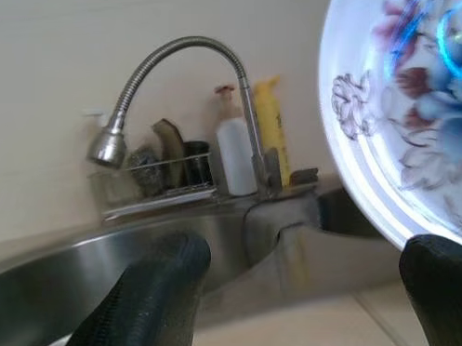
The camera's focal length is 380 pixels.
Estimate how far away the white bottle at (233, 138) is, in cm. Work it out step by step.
True size ≈ 19.5 cm
Endpoints: (223, 86), (244, 194)
Size in pixels = √((244 - 223)² + (194 - 86)²) = 110 px
Distance from the camera = focal length · true size / size in pixels = 380 · 19.5 / 110 = 67.4 cm
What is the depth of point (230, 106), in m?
0.681
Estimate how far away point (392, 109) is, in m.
0.209
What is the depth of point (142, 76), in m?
0.497
